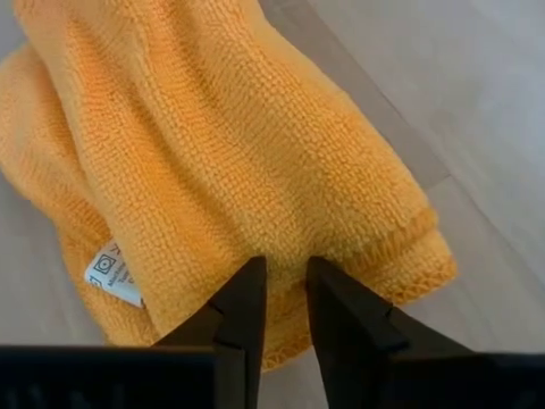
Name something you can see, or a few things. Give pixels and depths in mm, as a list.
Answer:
- orange towel [224,170]: 108 mm

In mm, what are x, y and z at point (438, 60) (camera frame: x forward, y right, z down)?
(151, 66, -58)

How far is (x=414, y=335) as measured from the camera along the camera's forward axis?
61 mm

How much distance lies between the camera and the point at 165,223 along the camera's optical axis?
0.350 feet

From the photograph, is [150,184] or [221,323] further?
[150,184]

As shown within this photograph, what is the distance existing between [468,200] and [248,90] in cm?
8.6

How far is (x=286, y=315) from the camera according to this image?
4.22 inches

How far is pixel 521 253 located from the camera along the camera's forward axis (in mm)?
126

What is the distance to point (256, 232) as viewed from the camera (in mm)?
103

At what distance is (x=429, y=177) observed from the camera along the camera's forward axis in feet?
0.449

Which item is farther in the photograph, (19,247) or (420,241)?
(19,247)

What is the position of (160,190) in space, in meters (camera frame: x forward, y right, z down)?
(0.110, -0.034, -0.004)

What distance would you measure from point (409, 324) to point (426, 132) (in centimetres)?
9.7

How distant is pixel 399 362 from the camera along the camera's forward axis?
0.164 feet

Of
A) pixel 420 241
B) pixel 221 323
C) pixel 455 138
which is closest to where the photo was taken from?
pixel 221 323

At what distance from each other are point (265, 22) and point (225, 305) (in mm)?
91

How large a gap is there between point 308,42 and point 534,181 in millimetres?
102

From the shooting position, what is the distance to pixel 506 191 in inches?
5.21
